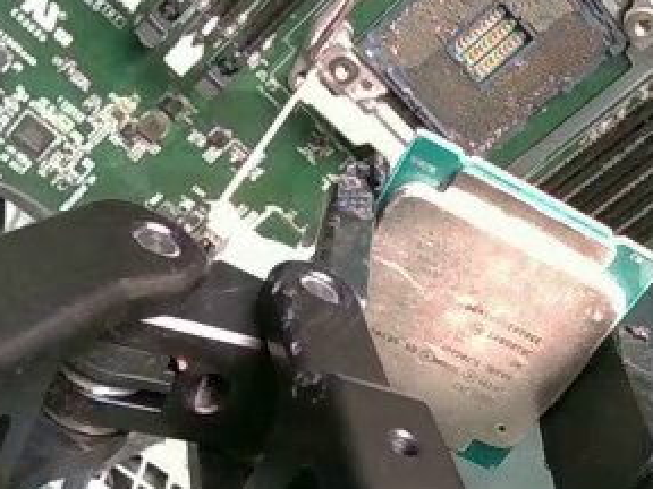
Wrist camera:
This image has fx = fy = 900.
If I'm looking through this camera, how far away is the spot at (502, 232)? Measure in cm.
13.7 cm
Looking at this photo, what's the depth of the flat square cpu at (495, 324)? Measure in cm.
14.2 cm
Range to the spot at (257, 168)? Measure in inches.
11.3 in
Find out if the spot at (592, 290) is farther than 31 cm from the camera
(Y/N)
N
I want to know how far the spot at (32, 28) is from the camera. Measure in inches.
10.8 in
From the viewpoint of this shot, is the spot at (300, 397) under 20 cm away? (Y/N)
Y
